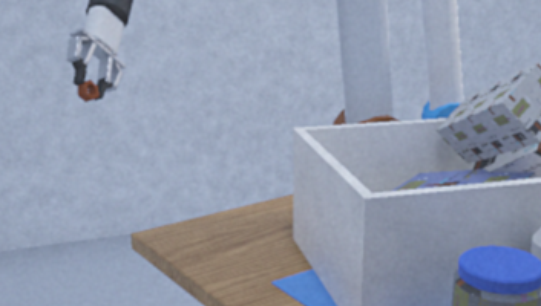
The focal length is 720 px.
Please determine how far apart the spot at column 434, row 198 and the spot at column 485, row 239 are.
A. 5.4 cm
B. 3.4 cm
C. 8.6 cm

C

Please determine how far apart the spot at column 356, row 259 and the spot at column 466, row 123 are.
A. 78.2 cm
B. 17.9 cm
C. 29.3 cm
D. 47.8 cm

C

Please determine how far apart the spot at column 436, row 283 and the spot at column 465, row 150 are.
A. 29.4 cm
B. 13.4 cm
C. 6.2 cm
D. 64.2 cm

A

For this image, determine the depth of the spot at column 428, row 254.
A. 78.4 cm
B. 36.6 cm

A

